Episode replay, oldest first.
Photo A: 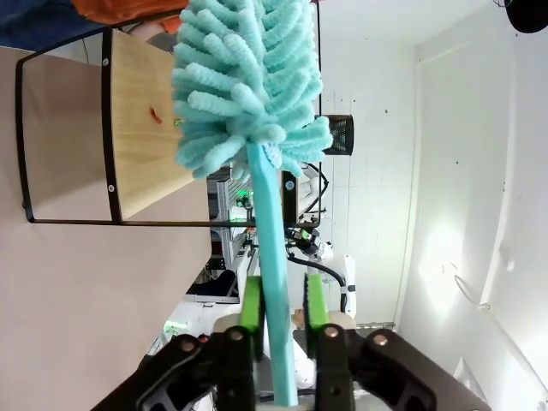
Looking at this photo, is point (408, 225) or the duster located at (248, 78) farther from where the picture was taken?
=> point (408, 225)
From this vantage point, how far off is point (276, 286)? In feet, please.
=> ~0.4 feet
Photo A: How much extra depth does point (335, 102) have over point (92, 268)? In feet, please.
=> ~10.3 feet
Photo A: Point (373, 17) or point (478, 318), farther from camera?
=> point (373, 17)
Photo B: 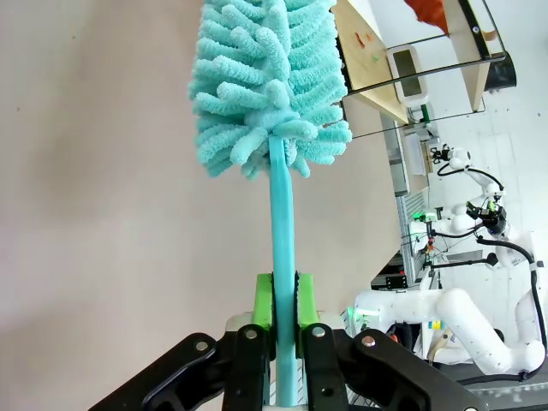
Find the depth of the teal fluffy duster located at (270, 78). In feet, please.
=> ~0.4 feet
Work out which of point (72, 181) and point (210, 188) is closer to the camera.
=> point (72, 181)
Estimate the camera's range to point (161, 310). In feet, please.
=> ~1.0 feet
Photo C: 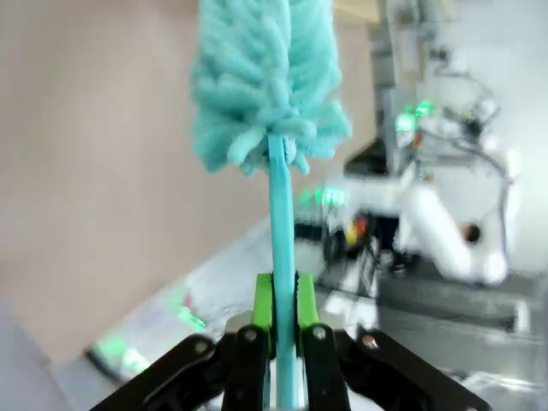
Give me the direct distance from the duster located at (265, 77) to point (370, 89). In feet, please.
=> ~3.5 feet
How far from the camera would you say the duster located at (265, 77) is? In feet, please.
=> ~0.4 feet
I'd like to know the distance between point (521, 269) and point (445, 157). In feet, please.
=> ~7.8 feet
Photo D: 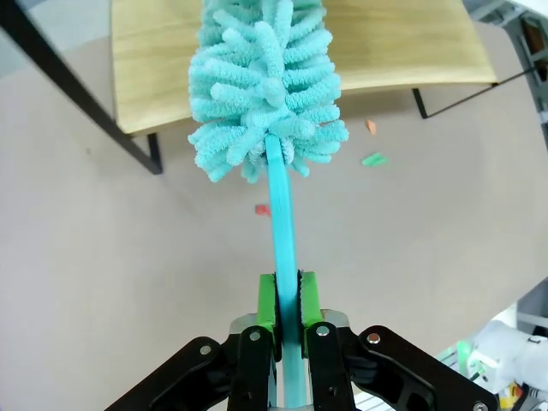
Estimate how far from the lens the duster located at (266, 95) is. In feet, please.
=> ~0.4 feet
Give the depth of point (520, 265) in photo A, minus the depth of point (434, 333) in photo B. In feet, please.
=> -1.7 feet
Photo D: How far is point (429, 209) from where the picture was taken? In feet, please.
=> ~1.4 feet
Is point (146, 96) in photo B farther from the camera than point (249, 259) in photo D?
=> no
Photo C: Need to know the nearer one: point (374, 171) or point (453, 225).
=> point (453, 225)
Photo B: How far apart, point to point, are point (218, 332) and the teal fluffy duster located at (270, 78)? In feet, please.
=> ~1.0 feet
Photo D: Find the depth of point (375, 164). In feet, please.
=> ~1.4 feet
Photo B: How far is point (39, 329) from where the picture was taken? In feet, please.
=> ~0.6 feet
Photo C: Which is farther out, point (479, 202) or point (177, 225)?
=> point (479, 202)
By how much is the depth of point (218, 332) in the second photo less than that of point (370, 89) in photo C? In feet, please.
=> 2.3 feet
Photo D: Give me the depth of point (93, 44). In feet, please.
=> ~1.1 feet
